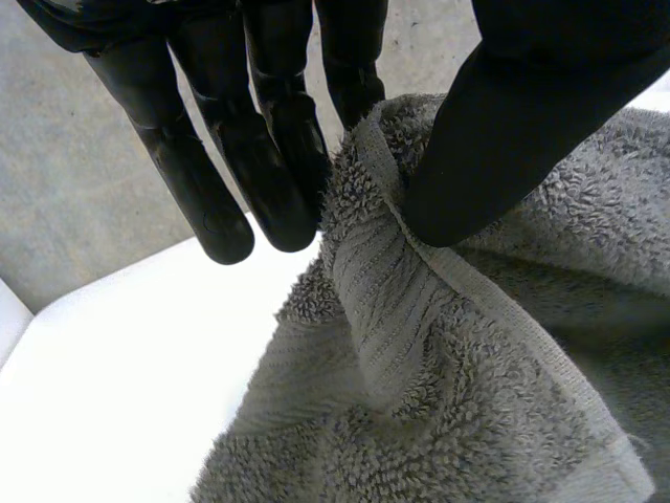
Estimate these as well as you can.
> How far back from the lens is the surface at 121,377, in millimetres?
368 millimetres
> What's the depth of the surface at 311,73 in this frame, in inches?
24.1 inches
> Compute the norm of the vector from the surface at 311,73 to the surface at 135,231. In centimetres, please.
35.4 centimetres
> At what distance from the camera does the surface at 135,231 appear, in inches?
24.3 inches
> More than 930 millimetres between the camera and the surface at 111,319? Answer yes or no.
No
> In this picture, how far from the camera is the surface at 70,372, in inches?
16.0 inches
